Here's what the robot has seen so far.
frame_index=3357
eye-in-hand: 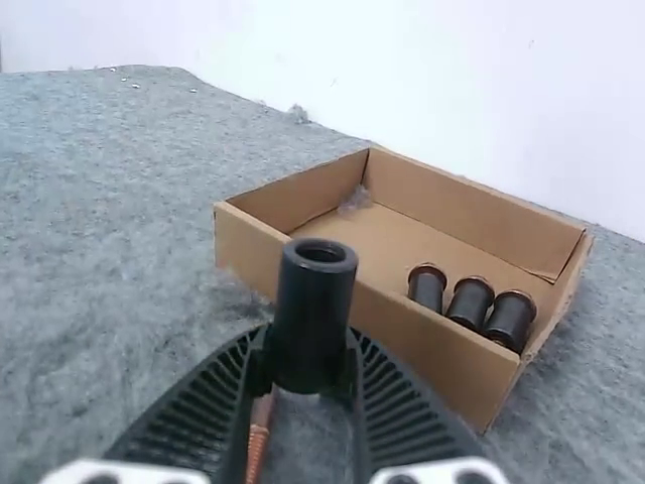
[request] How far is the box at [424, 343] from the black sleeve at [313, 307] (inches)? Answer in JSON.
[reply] {"result_in": 3}
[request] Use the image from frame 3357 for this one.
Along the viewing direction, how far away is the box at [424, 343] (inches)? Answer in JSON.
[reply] {"result_in": 7}
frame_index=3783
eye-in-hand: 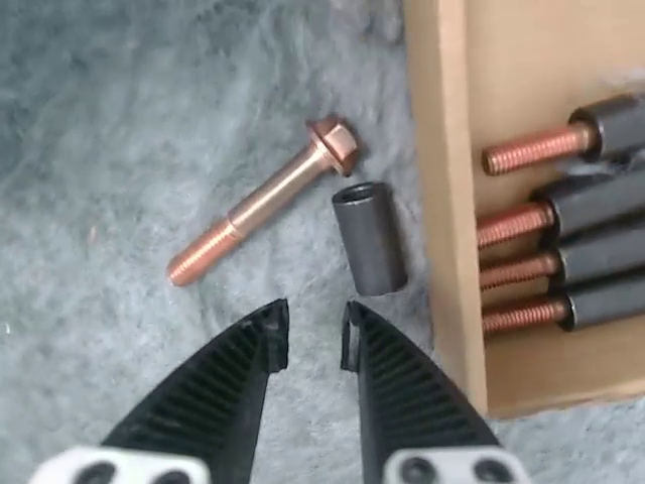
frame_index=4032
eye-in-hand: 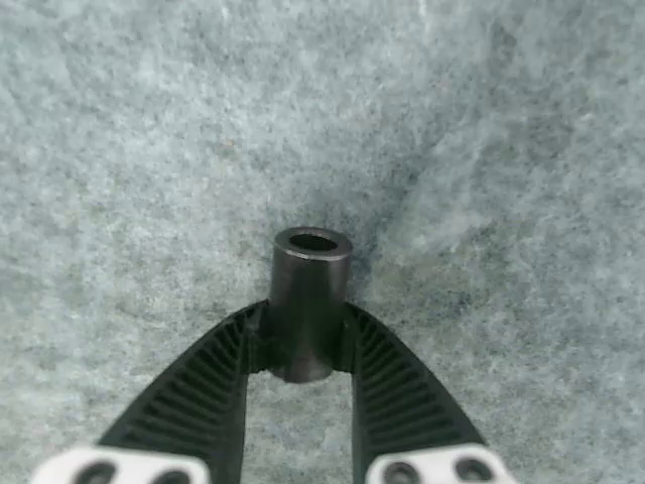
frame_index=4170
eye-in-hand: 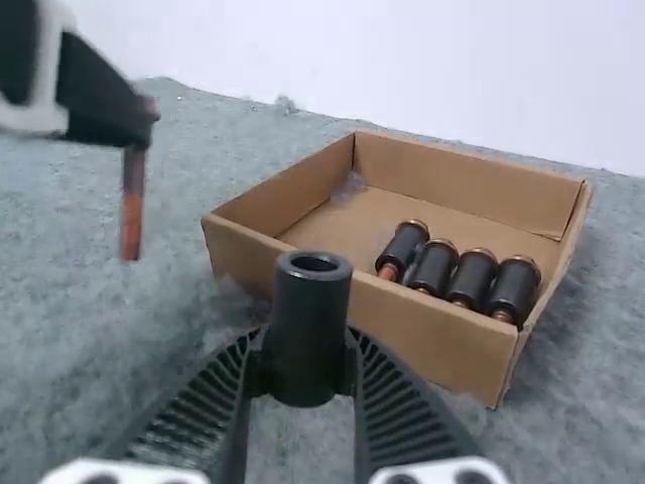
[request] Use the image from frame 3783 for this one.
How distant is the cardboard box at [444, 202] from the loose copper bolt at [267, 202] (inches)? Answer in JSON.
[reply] {"result_in": 2}
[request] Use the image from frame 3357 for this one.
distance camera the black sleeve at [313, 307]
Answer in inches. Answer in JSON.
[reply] {"result_in": 4}
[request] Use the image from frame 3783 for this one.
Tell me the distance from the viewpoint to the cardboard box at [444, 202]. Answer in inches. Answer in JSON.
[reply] {"result_in": 5}
